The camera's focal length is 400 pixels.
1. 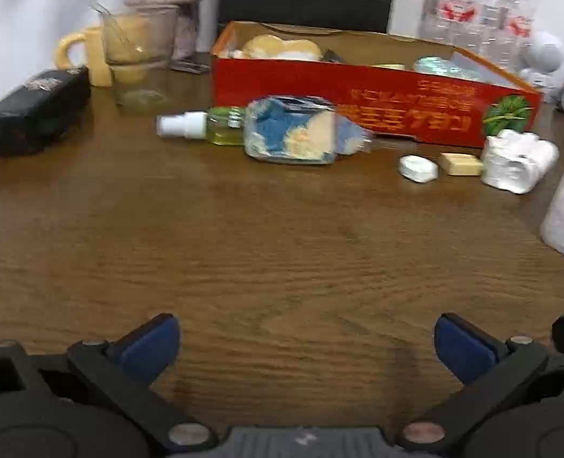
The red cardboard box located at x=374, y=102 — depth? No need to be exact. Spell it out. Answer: thirty-three centimetres
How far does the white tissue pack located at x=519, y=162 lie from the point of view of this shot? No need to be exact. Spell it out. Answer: twenty-nine centimetres
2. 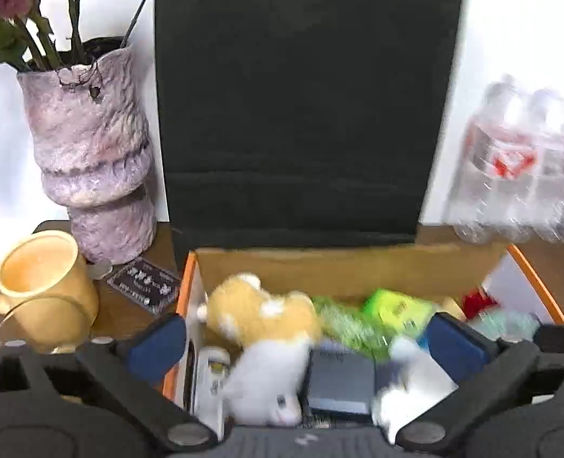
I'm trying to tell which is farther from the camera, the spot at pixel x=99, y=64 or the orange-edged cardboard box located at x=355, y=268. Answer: the orange-edged cardboard box located at x=355, y=268
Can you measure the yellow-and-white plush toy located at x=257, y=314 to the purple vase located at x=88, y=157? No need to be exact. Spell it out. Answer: twenty-one centimetres
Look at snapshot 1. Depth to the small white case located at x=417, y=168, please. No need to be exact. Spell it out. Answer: thirty centimetres
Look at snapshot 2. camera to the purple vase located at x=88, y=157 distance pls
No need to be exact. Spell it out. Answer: thirty-four centimetres
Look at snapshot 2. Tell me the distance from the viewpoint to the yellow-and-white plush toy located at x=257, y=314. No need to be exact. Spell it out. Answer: thirty-two centimetres
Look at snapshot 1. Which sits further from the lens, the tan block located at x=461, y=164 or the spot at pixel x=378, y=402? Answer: the tan block located at x=461, y=164
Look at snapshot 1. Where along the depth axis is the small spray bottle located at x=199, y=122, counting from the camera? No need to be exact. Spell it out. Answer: thirty-two centimetres
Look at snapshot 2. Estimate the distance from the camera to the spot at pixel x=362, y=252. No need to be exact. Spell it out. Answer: thirty-seven centimetres
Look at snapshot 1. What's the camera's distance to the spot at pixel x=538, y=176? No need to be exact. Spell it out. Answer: thirty centimetres
